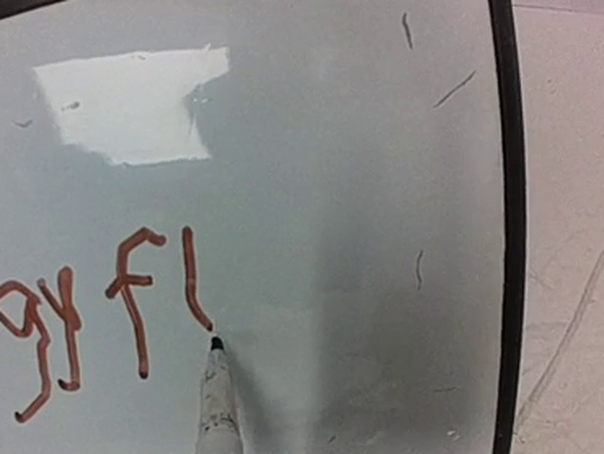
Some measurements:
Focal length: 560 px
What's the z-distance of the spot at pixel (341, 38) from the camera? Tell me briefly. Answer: The camera sees the spot at pixel (341, 38) at a depth of 12.4 cm.
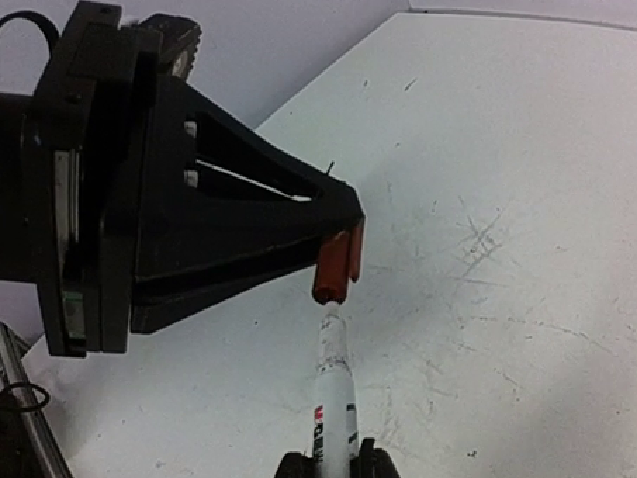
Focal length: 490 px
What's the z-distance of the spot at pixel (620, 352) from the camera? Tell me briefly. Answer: The camera sees the spot at pixel (620, 352) at a depth of 24.3 cm.
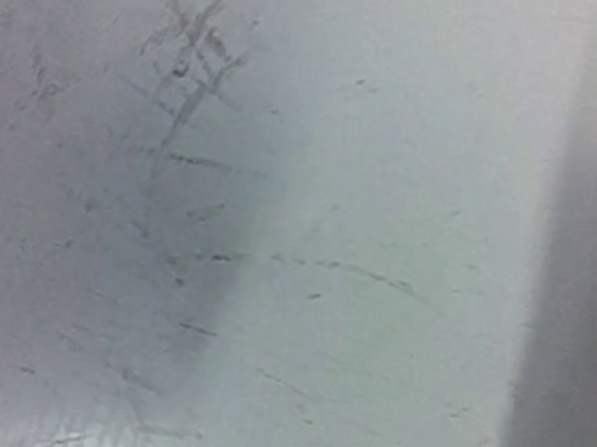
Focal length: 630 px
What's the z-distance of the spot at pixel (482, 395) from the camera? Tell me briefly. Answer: The camera sees the spot at pixel (482, 395) at a depth of 23.1 cm.
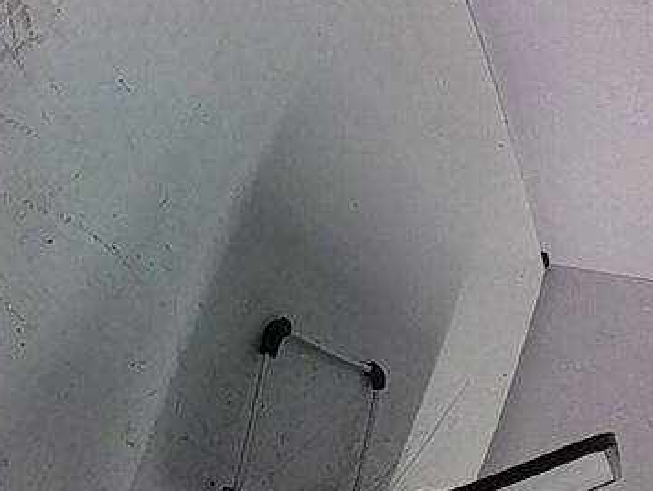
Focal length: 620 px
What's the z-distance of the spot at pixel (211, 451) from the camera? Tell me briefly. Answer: The camera sees the spot at pixel (211, 451) at a depth of 32.2 cm.
